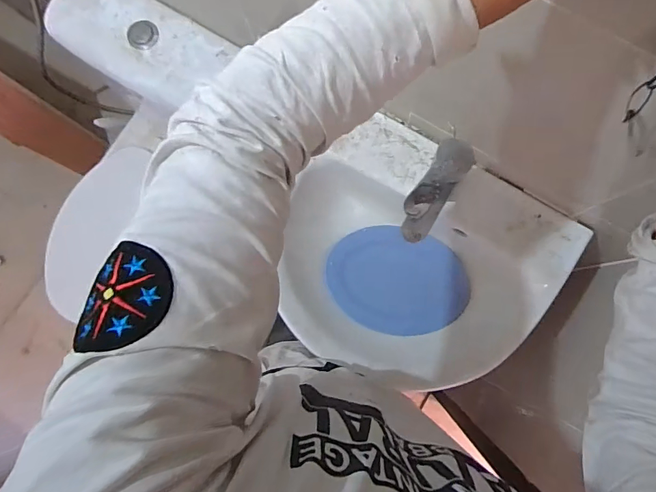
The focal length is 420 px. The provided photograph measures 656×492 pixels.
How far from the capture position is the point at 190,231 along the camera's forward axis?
0.224 m

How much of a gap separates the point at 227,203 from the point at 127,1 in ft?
2.521

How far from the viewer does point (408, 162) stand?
2.222 ft

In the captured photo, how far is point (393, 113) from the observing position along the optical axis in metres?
0.675

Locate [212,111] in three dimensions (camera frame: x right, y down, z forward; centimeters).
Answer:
(-6.5, -7.7, 25.1)

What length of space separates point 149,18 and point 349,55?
70.4cm

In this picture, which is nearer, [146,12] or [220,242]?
[220,242]

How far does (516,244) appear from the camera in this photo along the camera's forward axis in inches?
25.44

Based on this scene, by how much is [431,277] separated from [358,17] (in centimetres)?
56.8

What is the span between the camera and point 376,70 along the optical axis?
0.253m

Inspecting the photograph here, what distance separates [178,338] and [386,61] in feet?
0.626

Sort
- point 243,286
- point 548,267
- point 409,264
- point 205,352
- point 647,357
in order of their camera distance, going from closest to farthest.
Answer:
point 205,352
point 243,286
point 647,357
point 548,267
point 409,264

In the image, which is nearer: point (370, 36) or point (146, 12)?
point (370, 36)

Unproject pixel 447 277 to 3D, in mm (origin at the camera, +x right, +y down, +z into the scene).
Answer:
(215, 55, 740)

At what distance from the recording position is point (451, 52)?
0.853 ft

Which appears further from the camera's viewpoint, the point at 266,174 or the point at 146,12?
the point at 146,12

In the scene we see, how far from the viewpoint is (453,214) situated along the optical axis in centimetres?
66.6

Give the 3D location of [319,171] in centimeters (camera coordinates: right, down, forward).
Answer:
(-1.4, -13.8, 79.3)

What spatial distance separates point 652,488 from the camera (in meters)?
0.291

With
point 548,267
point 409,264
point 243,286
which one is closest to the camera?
point 243,286

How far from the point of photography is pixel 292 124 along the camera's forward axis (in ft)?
0.836

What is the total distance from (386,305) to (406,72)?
21.70 inches

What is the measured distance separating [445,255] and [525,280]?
0.146 metres
